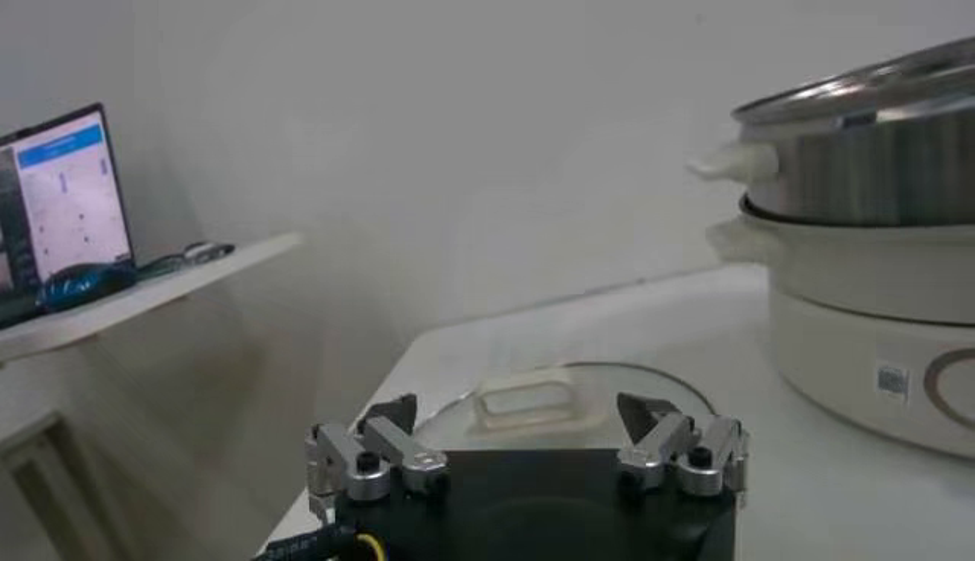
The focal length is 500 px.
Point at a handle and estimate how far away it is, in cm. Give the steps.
Location: (533, 398)
Edges: (523, 373), (530, 423)
Span in the image = √((530 − 523)² + (423 − 373)²) = 50 px
True span ≈ 4.1 cm
Depth = focal length × true span / span in the image = 500 × 4.1 / 50 = 41.0 cm
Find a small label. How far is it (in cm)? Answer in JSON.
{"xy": [891, 374], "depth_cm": 29.2}
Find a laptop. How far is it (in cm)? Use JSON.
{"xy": [63, 212], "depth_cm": 73.5}
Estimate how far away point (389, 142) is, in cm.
73.1
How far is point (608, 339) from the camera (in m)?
0.582
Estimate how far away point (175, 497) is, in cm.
100.8
